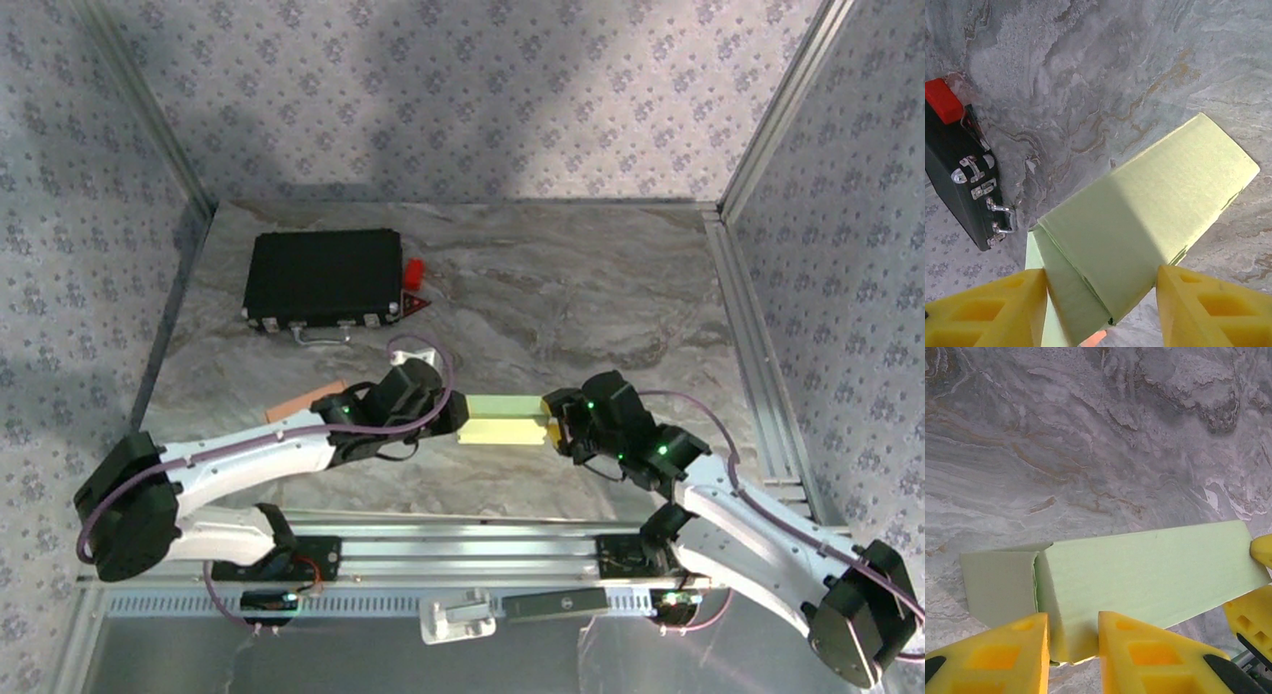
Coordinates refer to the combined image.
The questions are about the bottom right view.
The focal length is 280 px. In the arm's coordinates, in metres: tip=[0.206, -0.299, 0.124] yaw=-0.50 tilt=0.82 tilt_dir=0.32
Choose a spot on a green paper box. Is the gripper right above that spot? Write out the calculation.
Green paper box: at (1151, 575)
Where the gripper would land: (1072, 627)
Error right in the image: about 0.043 m
Error up in the image: about 0.015 m
Image right, in the arm's axes = (cos(yaw), sin(yaw)) = (cos(-0.50), sin(-0.50)) = (0.878, -0.479)
Image up, in the arm's axes = (-sin(yaw), cos(yaw)) = (0.479, 0.878)
Move = error right * image right + error up * image up = 0.043 * (0.878, -0.479) + 0.015 * (0.479, 0.878) = (0.045, -0.007) m
New position = tip + move = (0.206, -0.299) + (0.045, -0.007) = (0.251, -0.306) m
Length of the move = sqrt(0.045^2 + (-0.007)^2) = 0.046 m
Lined up (within 0.02 m)? 0.046 >= 0.02, so no
